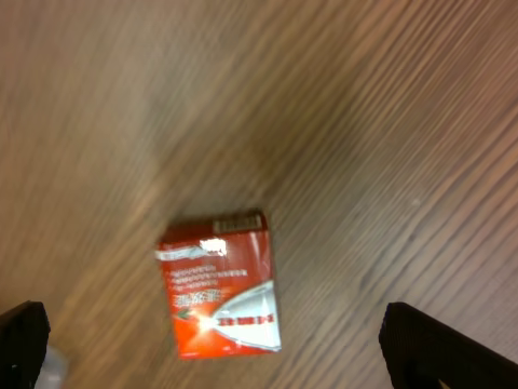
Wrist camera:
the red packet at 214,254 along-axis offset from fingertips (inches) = 4.5
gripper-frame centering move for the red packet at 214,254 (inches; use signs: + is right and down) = (0.1, 2.2)
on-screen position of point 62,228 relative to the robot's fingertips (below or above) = above
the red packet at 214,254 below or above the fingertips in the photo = above
